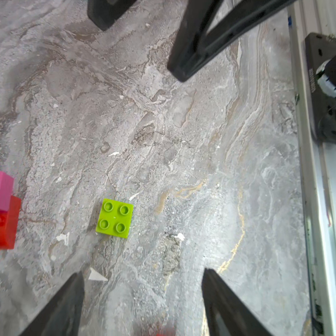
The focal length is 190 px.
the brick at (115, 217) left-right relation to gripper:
Left.
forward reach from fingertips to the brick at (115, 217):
9.0 centimetres.
